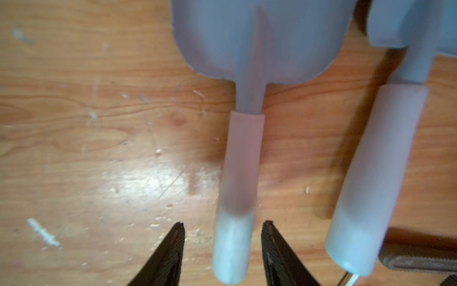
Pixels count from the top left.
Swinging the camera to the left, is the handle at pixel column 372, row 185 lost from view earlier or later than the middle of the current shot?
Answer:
earlier
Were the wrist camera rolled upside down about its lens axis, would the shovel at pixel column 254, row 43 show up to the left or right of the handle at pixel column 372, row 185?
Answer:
right
